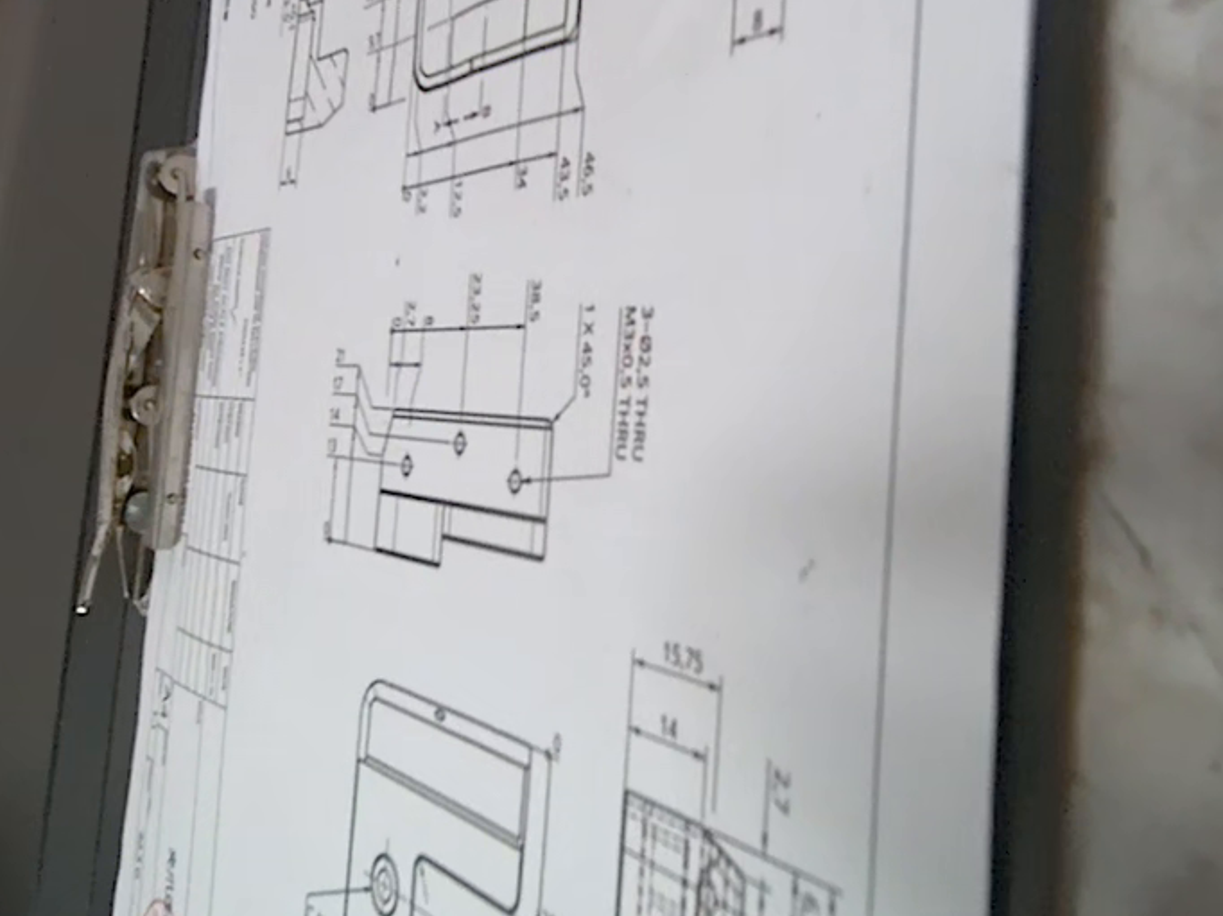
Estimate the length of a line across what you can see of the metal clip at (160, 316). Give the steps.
True size ~ 9.9 cm
Edges: (125, 596), (182, 147)
Size in pixels = sqrt((182 - 125)**2 + (596 - 147)**2) = 453 px
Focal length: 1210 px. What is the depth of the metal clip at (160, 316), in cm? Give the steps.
Depth = focal length * true size / size in pixels = 1210 * 9.9 / 453 = 26.4 cm
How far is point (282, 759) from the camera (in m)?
0.21
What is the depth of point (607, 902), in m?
0.14
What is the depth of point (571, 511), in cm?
15.1
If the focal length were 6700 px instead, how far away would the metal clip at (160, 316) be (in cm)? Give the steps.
Depth = focal length * true size / size in pixels = 6700 * 9.9 / 453 = 146.4 cm
